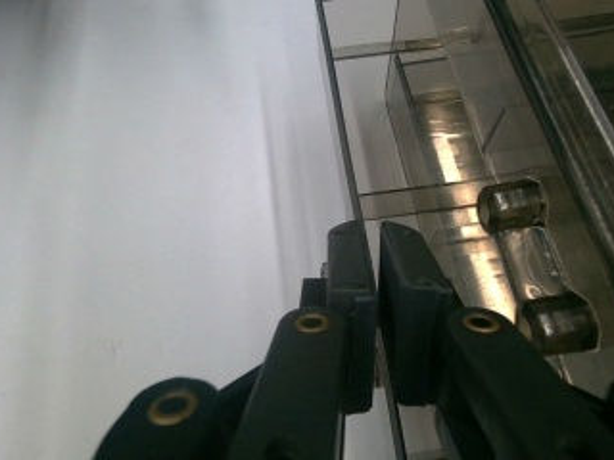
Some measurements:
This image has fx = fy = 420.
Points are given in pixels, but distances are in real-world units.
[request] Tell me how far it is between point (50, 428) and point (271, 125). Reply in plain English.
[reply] Roughly 153 millimetres in a straight line.
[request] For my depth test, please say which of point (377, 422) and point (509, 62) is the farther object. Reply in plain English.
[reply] Point (377, 422), I'd say.
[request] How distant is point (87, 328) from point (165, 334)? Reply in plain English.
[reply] Straight line: 33 millimetres.
